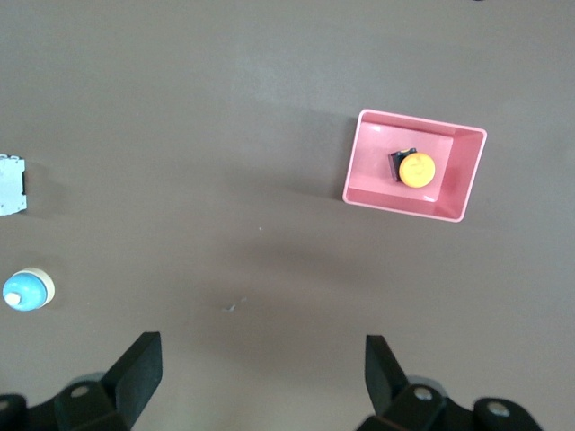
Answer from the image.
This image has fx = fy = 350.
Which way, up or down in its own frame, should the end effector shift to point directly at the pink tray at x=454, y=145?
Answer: Up.
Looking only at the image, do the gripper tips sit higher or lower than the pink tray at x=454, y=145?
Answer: Lower.
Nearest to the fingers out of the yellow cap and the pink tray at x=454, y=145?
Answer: The yellow cap.
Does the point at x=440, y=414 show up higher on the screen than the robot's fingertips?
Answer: No.
